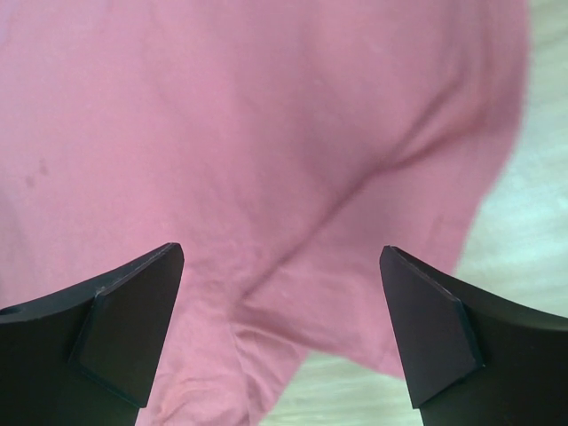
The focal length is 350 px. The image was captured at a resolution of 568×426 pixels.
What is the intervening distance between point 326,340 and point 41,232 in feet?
0.894

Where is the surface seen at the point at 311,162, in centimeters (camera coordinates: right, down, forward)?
(1.7, -3.3, 22.7)

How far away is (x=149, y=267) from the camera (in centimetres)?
11.5

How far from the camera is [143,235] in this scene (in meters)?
0.280

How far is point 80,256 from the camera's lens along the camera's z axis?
0.306 m

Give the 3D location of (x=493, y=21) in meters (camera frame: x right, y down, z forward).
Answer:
(0.111, -0.102, 0.183)

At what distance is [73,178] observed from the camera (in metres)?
0.293

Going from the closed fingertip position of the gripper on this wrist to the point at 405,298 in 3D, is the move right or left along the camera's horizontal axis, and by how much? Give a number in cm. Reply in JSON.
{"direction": "right", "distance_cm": 4.4}

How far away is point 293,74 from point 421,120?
0.084 metres

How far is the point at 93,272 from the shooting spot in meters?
0.304

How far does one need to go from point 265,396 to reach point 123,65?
0.276 meters

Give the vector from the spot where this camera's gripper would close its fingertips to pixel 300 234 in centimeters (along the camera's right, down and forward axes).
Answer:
(1.3, -0.3, 8.9)

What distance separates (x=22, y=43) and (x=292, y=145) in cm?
24.7

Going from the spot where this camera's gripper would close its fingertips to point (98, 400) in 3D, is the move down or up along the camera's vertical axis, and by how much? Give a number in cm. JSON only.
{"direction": "down", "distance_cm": 2.9}

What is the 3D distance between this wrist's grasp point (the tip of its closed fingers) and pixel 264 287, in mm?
112

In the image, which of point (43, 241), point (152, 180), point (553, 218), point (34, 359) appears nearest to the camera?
point (34, 359)

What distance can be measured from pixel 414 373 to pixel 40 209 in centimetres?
33.5

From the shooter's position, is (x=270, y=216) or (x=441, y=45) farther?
(x=270, y=216)

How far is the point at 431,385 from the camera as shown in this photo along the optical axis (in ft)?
0.321

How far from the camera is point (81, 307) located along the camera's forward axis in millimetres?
80

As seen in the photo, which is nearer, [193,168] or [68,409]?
[68,409]

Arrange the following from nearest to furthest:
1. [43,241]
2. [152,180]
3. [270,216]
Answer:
[270,216]
[152,180]
[43,241]

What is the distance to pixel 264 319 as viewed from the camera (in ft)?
0.848

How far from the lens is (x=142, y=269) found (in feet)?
0.365

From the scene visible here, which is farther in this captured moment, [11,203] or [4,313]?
[11,203]

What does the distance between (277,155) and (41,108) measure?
0.214m

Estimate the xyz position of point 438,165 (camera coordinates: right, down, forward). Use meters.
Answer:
(0.090, -0.028, 0.204)
